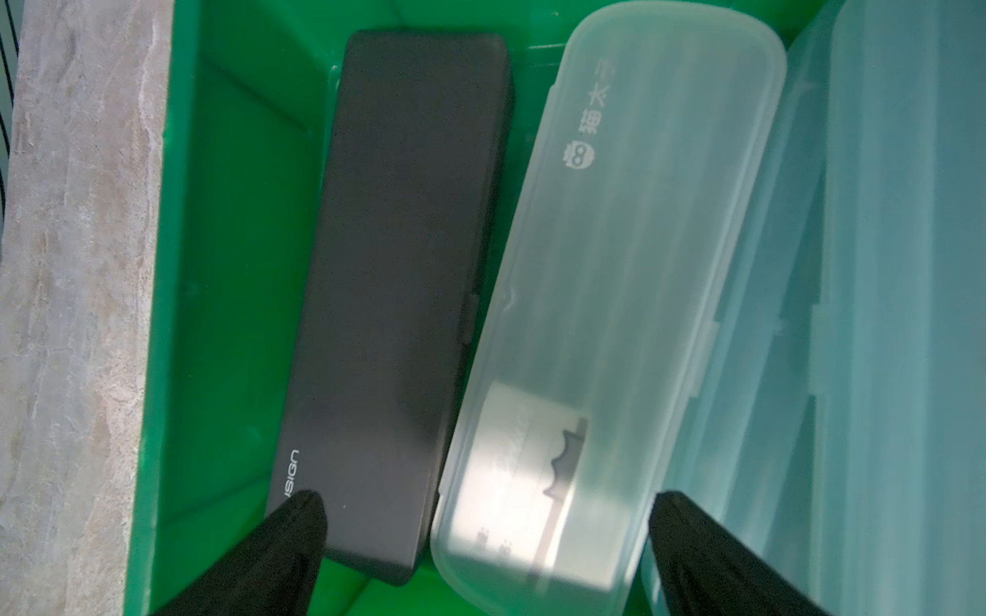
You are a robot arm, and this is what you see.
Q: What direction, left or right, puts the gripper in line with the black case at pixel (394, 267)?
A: That's left.
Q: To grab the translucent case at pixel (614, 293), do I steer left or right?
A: right
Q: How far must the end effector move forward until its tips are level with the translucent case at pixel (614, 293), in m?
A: Something like 0.049m.
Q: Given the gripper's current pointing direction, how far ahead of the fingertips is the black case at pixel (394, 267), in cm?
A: The black case at pixel (394, 267) is 6.4cm ahead.
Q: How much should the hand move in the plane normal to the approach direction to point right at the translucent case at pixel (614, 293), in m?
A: It's 0.045m to the right and 0.038m up.
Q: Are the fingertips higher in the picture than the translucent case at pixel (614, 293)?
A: No.
